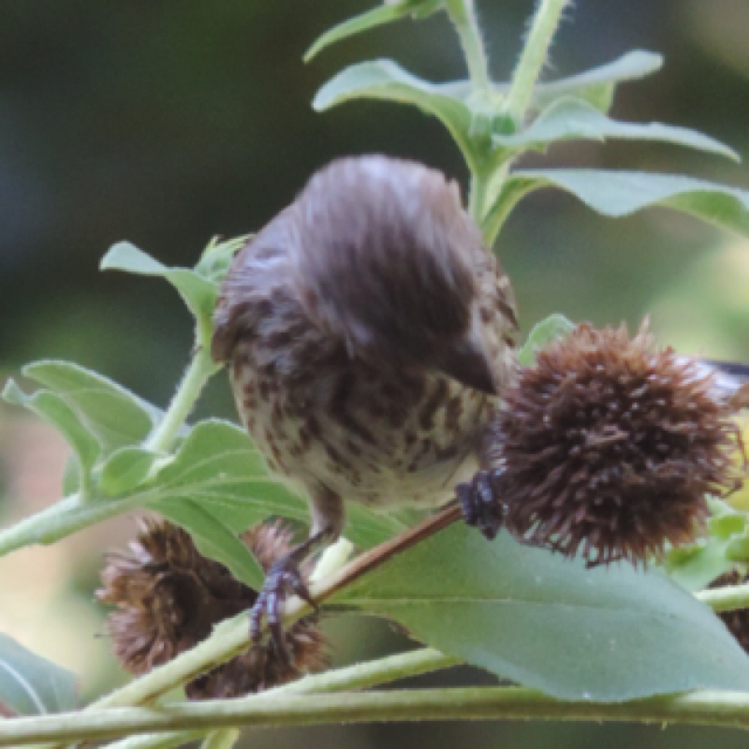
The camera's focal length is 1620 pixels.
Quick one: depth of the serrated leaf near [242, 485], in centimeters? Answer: 36.4cm.
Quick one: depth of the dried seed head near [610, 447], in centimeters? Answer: 28.4cm.
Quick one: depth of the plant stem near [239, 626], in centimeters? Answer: 31.3cm.
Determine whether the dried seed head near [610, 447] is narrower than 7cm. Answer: Yes.
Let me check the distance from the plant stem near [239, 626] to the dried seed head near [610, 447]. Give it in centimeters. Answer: 8.2cm.
